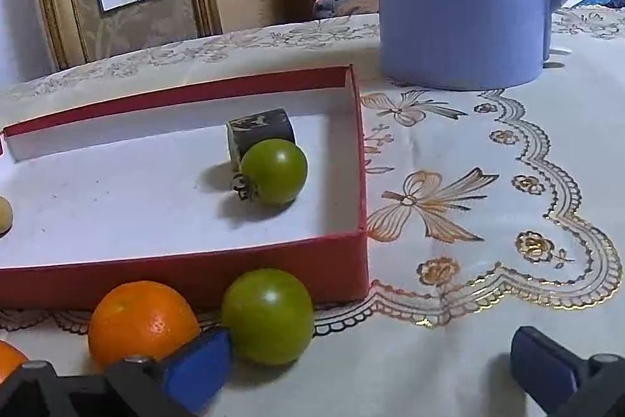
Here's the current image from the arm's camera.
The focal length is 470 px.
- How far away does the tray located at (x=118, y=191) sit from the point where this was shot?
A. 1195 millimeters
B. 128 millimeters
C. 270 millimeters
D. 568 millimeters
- C
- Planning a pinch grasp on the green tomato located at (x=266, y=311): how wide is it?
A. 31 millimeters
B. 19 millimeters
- A
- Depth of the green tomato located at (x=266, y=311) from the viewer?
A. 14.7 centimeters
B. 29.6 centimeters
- A
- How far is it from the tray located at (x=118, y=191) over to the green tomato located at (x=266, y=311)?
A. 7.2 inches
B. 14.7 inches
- A
